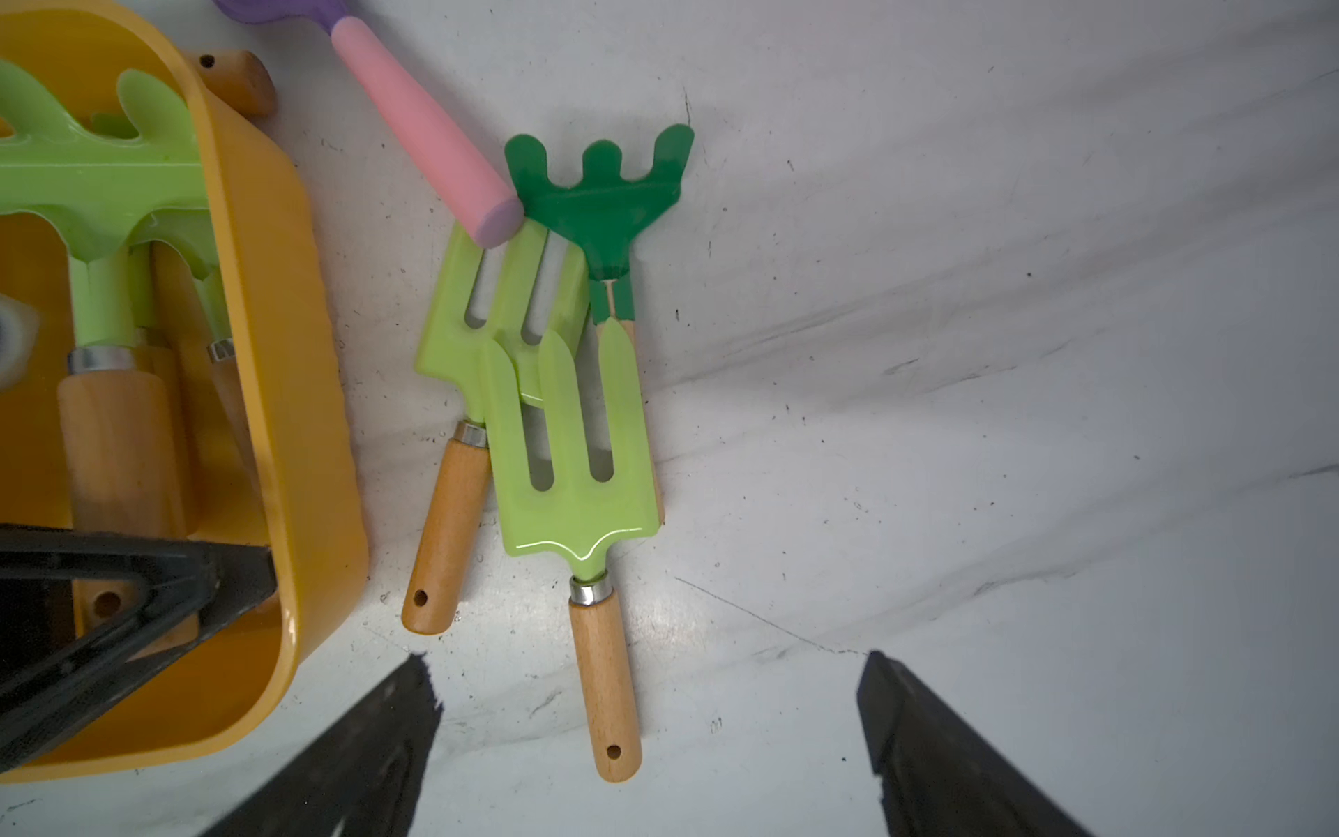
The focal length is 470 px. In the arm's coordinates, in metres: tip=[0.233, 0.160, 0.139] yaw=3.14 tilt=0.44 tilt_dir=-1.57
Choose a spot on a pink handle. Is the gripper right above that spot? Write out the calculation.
Pink handle: at (481, 199)
Where the gripper would land: (655, 538)
Gap right in the picture: about -0.071 m
Gap up in the picture: about 0.132 m
Picture right, in the arm's axes = (cos(yaw), sin(yaw)) = (cos(3.14), sin(3.14)) = (-1.000, 0.002)
Picture up, in the arm's axes = (-sin(yaw), cos(yaw)) = (-0.002, -1.000)
Move = gap right * picture right + gap up * picture up = -0.071 * (-1.000, 0.002) + 0.132 * (-0.002, -1.000) = (0.071, -0.132) m
Target = tip + move = (0.233, 0.160) + (0.071, -0.132) = (0.304, 0.028) m
Length of the move = sqrt(0.071^2 + (-0.132)^2) = 0.150 m
Lined up (within 0.02 m)? 0.150 >= 0.02, so no
